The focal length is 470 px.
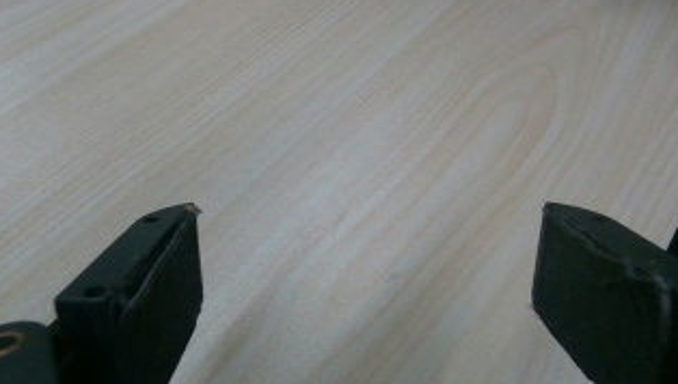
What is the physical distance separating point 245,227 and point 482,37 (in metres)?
0.121

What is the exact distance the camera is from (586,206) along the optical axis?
0.482 ft

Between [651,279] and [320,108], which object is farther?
[320,108]

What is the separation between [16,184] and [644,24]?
9.48 inches

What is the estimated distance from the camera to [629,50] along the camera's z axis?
187 mm

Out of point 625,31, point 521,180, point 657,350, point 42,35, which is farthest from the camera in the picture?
point 625,31

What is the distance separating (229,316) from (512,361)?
7.4cm

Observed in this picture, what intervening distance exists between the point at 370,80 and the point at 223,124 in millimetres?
54

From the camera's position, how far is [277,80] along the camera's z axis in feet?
0.546

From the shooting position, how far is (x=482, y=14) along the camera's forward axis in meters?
0.193

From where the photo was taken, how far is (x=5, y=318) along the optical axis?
0.117m

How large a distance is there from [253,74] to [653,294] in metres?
0.138

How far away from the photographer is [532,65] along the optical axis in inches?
7.05

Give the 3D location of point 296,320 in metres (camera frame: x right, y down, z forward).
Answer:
(-0.011, 0.034, 0.122)

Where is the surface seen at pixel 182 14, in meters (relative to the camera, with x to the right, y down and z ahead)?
(-0.061, -0.070, 0.182)

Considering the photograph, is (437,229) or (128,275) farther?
(437,229)

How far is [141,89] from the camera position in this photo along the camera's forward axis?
16.1 centimetres

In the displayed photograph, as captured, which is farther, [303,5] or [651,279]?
[303,5]

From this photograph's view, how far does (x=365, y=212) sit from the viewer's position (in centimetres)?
14.0

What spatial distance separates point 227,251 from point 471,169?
0.263 feet

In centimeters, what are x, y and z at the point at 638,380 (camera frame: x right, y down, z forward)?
(4.3, 2.7, 6.7)

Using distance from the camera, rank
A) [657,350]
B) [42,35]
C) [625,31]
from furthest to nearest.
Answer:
[625,31] > [42,35] > [657,350]

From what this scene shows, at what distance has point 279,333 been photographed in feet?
0.393
